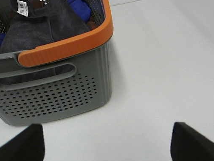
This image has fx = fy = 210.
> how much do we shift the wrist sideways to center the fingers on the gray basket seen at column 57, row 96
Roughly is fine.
8 cm to the left, more or less.
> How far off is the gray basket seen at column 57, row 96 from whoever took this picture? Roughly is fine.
It's about 37 cm away.
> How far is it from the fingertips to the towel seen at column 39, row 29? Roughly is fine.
Approximately 43 cm.
